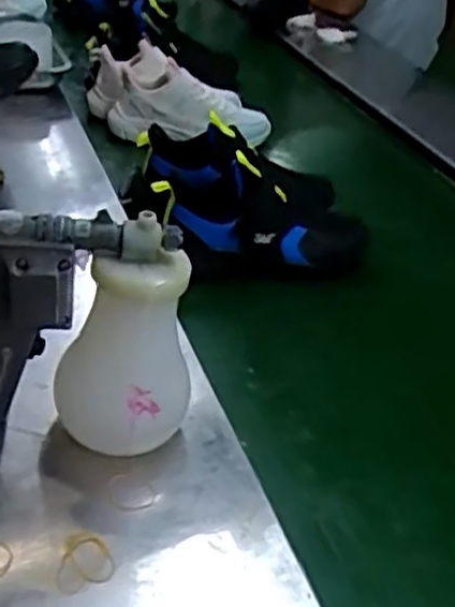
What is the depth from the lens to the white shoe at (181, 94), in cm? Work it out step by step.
Opposite edges: (98, 48), (259, 146)
Physical span parallel to the image plane ≈ 29.5 cm
Span in pixels = √((259 - 98)² + (146 - 48)²) = 188 px
Focal length ≈ 780 px
Distance = focal length · physical span / span in pixels = 780 · 29.5 / 188 = 122.4 cm
